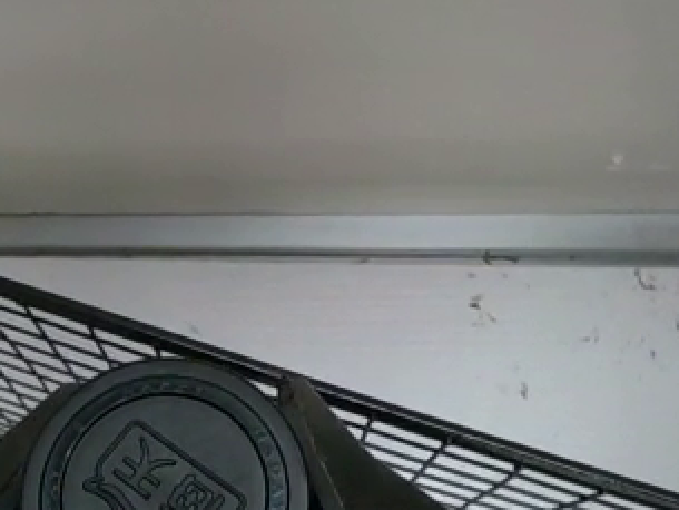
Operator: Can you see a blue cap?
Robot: no
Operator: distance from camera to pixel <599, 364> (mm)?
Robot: 416 mm
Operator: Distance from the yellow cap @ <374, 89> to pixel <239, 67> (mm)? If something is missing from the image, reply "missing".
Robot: missing
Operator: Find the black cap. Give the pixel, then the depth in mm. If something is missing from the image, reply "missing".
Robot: <165, 504>, 90 mm
